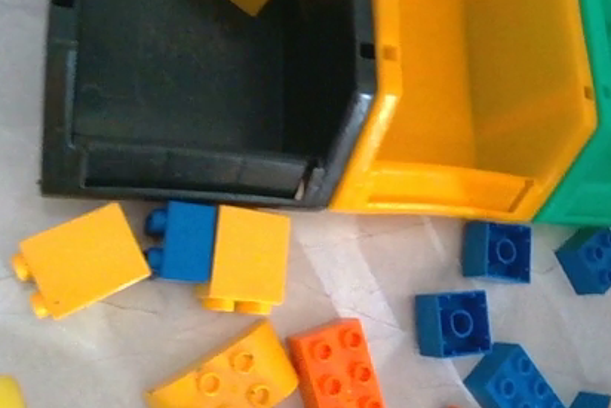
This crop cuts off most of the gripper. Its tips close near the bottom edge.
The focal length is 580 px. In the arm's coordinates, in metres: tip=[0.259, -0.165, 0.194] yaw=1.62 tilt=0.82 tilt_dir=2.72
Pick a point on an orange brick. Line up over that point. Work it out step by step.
Orange brick: pixel (341, 393)
Spot straight below the gripper: (133, 363)
Offset right in the image: about 0.087 m
Offset up in the image: about -0.015 m
Image right, in the arm's axes = (cos(yaw), sin(yaw)) = (cos(1.62), sin(1.62)) = (-0.049, 0.999)
Image up, in the arm's axes = (-sin(yaw), cos(yaw)) = (-0.999, -0.049)
Move = offset right * image right + offset up * image up = 0.087 * (-0.049, 0.999) + (-0.015) * (-0.999, -0.049) = (0.011, 0.088) m
Goal = tip + move = (0.259, -0.165) + (0.011, 0.088) = (0.270, -0.077) m
Distance to move = sqrt(0.011^2 + 0.088^2) = 0.089 m
Lined up to begin with (within 0.02 m)? 0.089 >= 0.02, so no
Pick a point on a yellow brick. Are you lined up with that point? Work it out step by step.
Yellow brick: pixel (233, 386)
Spot straight below the gripper: (133, 363)
Offset right in the image: about 0.039 m
Offset up in the image: about -0.010 m
Image right, in the arm's axes = (cos(yaw), sin(yaw)) = (cos(1.62), sin(1.62)) = (-0.049, 0.999)
Image up, in the arm's axes = (-sin(yaw), cos(yaw)) = (-0.999, -0.049)
Move = offset right * image right + offset up * image up = 0.039 * (-0.049, 0.999) + (-0.010) * (-0.999, -0.049) = (0.008, 0.039) m
Goal = tip + move = (0.259, -0.165) + (0.008, 0.039) = (0.267, -0.126) m
Distance to move = sqrt(0.008^2 + 0.039^2) = 0.040 m
Lined up (within 0.02 m)? 0.040 >= 0.02, so no
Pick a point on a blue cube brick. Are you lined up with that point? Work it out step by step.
Blue cube brick: pixel (506, 383)
Spot straight below the gripper: (133, 363)
Offset right in the image: about 0.183 m
Offset up in the image: about -0.015 m
Image right, in the arm's axes = (cos(yaw), sin(yaw)) = (cos(1.62), sin(1.62)) = (-0.049, 0.999)
Image up, in the arm's axes = (-sin(yaw), cos(yaw)) = (-0.999, -0.049)
Move = offset right * image right + offset up * image up = 0.183 * (-0.049, 0.999) + (-0.015) * (-0.999, -0.049) = (0.006, 0.184) m
Goal = tip + move = (0.259, -0.165) + (0.006, 0.184) = (0.265, 0.019) m
Distance to move = sqrt(0.006^2 + 0.184^2) = 0.184 m
Lined up (within 0.02 m)? 0.184 >= 0.02, so no
